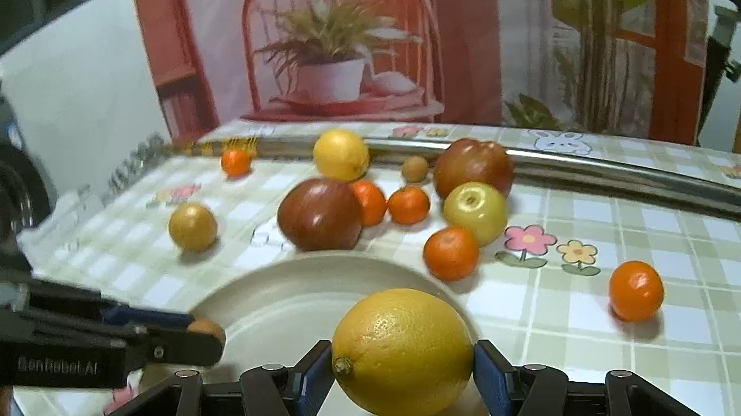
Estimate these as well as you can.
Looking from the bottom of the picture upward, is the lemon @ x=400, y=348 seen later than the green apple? No
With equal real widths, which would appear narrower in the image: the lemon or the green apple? The green apple
